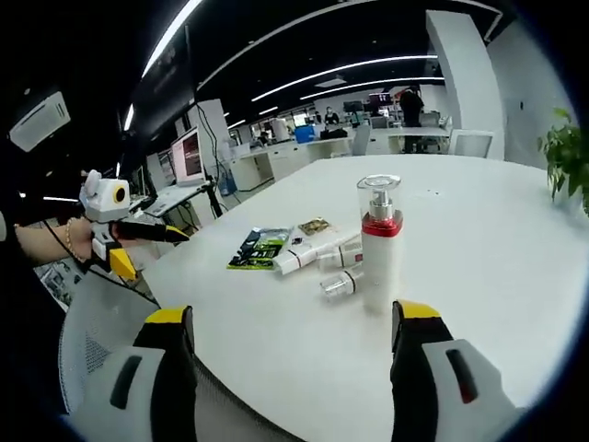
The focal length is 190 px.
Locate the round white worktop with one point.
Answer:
[479,304]

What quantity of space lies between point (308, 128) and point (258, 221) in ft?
8.679

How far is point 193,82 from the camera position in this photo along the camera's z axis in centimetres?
46.8

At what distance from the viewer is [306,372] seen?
171 mm

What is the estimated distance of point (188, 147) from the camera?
732mm

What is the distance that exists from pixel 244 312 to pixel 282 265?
10.2cm

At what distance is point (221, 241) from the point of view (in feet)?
1.725

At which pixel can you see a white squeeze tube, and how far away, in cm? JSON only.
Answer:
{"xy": [299, 256], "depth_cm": 33.0}

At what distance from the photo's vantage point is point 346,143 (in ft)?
8.570

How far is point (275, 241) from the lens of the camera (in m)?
0.444

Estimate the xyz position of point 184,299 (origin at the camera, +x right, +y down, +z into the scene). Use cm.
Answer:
(-21.9, 15.9, 32.9)

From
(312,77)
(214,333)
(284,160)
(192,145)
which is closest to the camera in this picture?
(214,333)

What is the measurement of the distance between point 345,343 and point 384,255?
0.117 meters

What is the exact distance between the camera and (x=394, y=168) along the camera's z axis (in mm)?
722

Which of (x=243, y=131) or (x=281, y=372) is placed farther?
(x=243, y=131)

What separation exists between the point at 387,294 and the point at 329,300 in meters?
0.093

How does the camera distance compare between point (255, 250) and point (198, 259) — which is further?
point (198, 259)

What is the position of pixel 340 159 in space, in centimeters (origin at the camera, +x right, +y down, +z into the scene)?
(29.4, -37.5, 111.1)

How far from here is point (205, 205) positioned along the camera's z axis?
229.6 centimetres
